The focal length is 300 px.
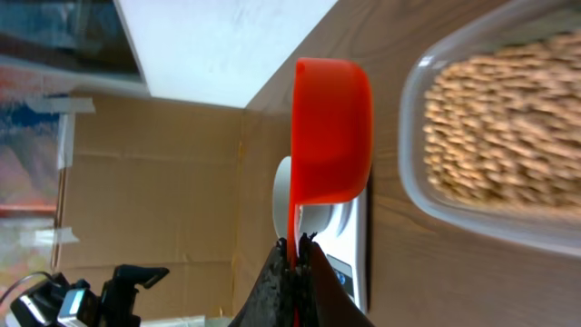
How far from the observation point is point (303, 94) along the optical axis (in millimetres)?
98

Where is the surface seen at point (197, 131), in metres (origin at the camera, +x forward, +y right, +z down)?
(1.144, -0.350, -0.119)

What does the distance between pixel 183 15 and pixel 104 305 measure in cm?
52.0

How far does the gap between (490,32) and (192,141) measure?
1.08 m

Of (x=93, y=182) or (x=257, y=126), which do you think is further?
(x=93, y=182)

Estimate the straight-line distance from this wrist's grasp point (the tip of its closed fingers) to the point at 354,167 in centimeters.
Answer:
4.0

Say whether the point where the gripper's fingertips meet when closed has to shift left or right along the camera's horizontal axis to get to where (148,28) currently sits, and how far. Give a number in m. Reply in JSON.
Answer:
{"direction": "left", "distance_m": 0.294}

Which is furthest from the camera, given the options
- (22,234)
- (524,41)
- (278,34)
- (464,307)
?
(22,234)

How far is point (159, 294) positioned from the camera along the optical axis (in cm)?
106.7

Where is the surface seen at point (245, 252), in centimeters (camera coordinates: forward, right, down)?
(98.2, -14.0, 30.4)

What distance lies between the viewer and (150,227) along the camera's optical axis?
1.07 meters

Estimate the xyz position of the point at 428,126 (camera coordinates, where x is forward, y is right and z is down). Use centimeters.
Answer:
(21.0, 10.0, -2.5)

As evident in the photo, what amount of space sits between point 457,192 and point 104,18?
1.09 meters

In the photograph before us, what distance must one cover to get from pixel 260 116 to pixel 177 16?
1.341 ft

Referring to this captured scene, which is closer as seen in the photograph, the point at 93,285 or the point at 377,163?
the point at 377,163

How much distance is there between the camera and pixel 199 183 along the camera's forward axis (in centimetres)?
113.4

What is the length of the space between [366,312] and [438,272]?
126mm

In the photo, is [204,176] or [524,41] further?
[204,176]

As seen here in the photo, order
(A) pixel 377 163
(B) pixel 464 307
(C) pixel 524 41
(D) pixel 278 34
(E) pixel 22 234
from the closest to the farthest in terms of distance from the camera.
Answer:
(C) pixel 524 41 < (B) pixel 464 307 < (A) pixel 377 163 < (D) pixel 278 34 < (E) pixel 22 234

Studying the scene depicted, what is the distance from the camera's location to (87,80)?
3.355 feet

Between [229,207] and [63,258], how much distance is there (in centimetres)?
57.4

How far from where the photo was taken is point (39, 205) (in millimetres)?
970

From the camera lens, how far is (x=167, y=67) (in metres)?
0.83

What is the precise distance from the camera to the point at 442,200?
0.19 m

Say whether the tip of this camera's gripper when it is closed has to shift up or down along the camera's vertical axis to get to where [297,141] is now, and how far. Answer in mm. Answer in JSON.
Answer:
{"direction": "up", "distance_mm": 42}

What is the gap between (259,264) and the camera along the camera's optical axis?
32.22 inches

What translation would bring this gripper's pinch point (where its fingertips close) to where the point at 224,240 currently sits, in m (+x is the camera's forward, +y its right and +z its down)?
(1.057, -0.245, 0.272)
